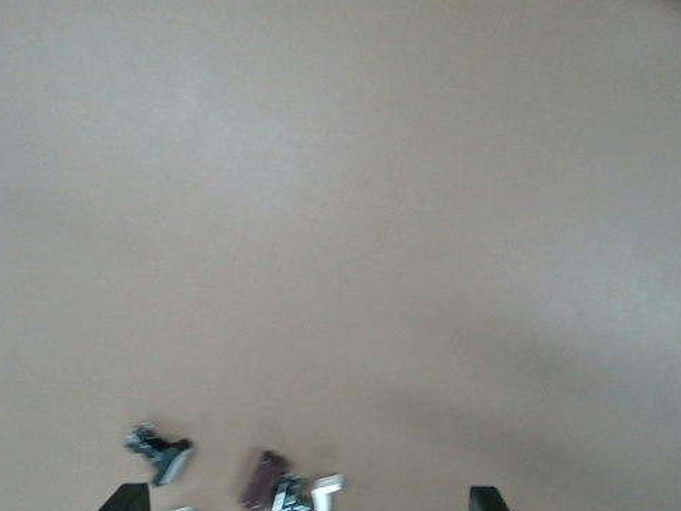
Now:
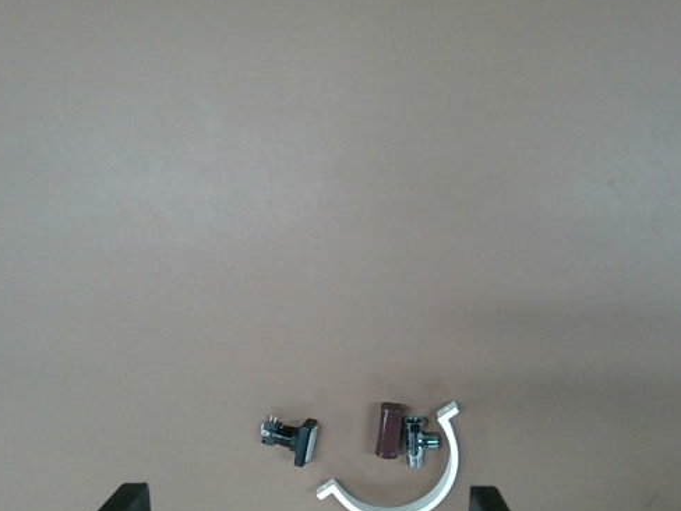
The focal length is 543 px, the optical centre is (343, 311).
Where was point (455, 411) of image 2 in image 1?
[337, 486]
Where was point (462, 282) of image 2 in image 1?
[392, 358]
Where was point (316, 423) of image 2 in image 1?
[189, 446]
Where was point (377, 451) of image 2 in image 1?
[242, 498]
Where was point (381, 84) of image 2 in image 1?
[383, 120]
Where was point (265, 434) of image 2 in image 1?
[132, 440]
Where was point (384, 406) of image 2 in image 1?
[265, 456]
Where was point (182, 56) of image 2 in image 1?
[179, 5]
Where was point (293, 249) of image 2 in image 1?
[228, 258]
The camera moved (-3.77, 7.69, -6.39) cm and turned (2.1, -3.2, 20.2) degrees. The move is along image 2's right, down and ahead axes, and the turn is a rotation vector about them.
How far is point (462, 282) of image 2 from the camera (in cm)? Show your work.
In image 1: (392, 358)
Lens distortion: small
With the camera's turn undone = (392, 358) rotated by (-2.1, 3.2, -20.2) degrees = (439, 353)
Shift in y = 353 - 282 = 71 px
Pixels from centre = 353 - 311 = 42 px
Depth = (focal length * move down - pixels from centre * move ahead) / shift = (543 * 7.69 - 42 * (-6.39)) / 71 = (4175.67 - (-268.38)) / 71 = 4444.05 / 71 = 62.6 cm
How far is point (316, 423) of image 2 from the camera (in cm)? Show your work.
In image 1: (189, 446)
Lens distortion: small
With the camera's turn undone = (189, 446) rotated by (-2.1, 3.2, -20.2) degrees = (278, 505)
Shift in y = 505 - 423 = 82 px
Pixels from centre = 505 - 311 = 194 px
Depth = (focal length * move down - pixels from centre * move ahead) / shift = (543 * 7.69 - 194 * (-6.39)) / 82 = (4175.67 - (-1239.66)) / 82 = 5415.33 / 82 = 66.0 cm
